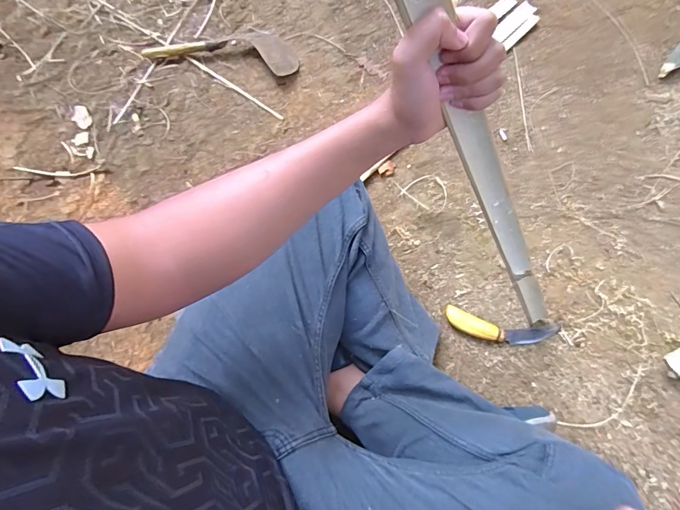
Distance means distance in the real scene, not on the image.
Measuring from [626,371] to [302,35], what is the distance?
1053mm

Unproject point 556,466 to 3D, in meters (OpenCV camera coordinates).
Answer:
(0.246, 0.240, 0.431)

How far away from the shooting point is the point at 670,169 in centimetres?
78.8

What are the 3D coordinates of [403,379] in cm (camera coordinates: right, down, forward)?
(9.6, 18.5, 58.5)

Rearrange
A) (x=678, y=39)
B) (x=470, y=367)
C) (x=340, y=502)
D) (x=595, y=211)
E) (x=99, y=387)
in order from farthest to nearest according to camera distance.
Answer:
(x=678, y=39), (x=595, y=211), (x=470, y=367), (x=340, y=502), (x=99, y=387)

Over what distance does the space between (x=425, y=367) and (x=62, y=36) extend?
130.4 cm

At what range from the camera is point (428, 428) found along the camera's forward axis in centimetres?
53.0

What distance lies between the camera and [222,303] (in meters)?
0.541

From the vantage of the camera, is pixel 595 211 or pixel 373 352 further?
pixel 595 211

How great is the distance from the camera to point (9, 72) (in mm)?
1157

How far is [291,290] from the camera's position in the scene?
0.542m

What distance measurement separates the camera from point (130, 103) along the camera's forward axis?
3.370ft

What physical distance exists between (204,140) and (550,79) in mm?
838

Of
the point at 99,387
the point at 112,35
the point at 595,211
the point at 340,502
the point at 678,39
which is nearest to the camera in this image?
the point at 99,387

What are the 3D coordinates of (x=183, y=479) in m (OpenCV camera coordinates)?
(-0.104, 0.151, 0.280)

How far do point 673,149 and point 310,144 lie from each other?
34.93 inches

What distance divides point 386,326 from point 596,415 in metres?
0.413

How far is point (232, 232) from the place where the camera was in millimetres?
358

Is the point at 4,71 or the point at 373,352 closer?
the point at 373,352

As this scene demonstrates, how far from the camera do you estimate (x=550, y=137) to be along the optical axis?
85.7cm

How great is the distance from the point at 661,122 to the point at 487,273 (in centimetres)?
55.2

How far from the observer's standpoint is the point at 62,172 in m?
1.000

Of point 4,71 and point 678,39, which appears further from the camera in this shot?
point 4,71
